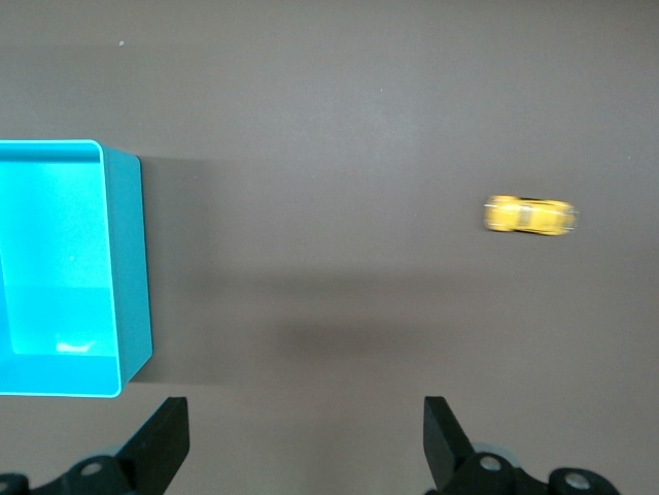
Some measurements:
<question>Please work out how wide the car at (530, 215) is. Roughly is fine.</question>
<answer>Maybe 44 millimetres.</answer>
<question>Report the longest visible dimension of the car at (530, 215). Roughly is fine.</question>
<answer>Estimated 127 millimetres.</answer>
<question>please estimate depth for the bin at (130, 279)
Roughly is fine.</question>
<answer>Its depth is about 528 millimetres.</answer>
